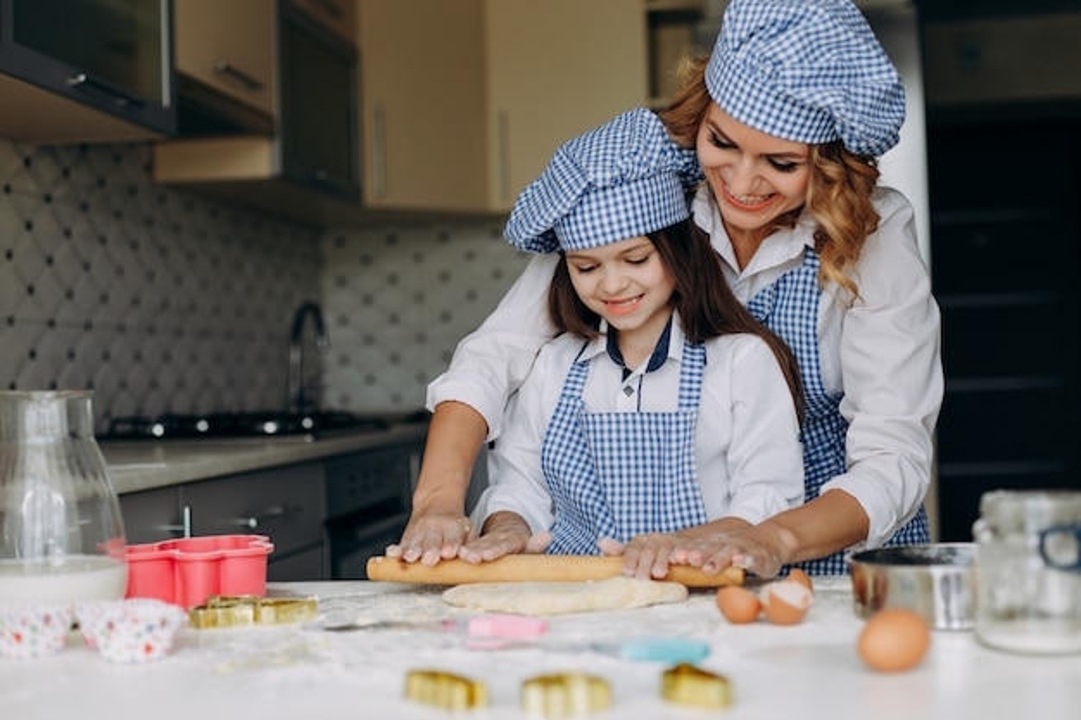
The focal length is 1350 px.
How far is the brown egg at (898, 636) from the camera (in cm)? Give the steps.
Edges: (857, 640), (930, 640)
Actual span ≈ 5.0 cm
Span in pixels = 930 - 857 = 73 px
Distance = focal length * actual span / span in pixels = 1350 * 5.0 / 73 = 92.5 cm
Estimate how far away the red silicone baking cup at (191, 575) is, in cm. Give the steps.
Edges: (126, 563), (273, 552)
Actual span ≈ 14.0 cm
Span in pixels = sqrt((273 - 126)^2 + (563 - 552)^2) = 147 px
Distance = focal length * actual span / span in pixels = 1350 * 14.0 / 147 = 128.6 cm
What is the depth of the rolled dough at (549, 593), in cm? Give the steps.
Edges: (446, 603), (688, 590)
Actual span ≈ 21.7 cm
Span in pixels = sqrt((688 - 446)^2 + (603 - 590)^2) = 242 px
Distance = focal length * actual span / span in pixels = 1350 * 21.7 / 242 = 121.1 cm
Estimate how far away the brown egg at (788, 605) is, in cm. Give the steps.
Edges: (758, 598), (812, 598)
Actual span ≈ 4.3 cm
Span in pixels = 812 - 758 = 54 px
Distance = focal length * actual span / span in pixels = 1350 * 4.3 / 54 = 107.5 cm
